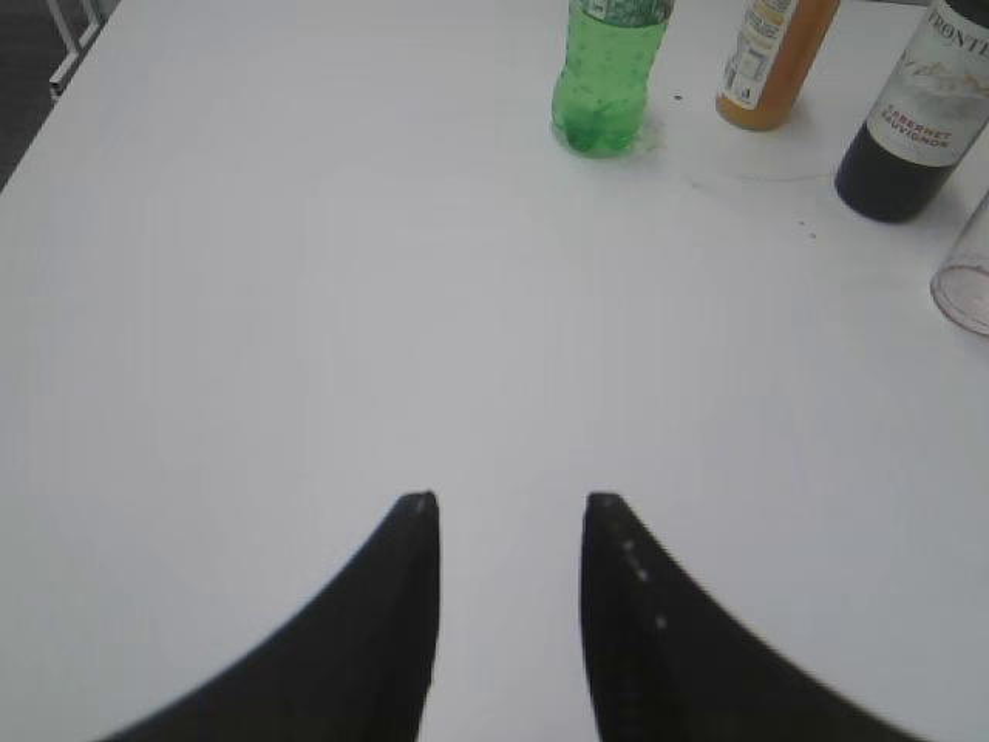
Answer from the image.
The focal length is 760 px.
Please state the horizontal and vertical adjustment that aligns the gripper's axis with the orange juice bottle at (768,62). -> 15.7 cm right; 7.3 cm up.
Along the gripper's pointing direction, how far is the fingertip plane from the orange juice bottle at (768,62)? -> 38.8 cm.
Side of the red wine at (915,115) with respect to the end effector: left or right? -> Right.
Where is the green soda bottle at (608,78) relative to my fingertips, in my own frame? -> 5.7 cm right; 6.6 cm up; 35.6 cm forward.
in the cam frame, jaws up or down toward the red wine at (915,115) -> Up.
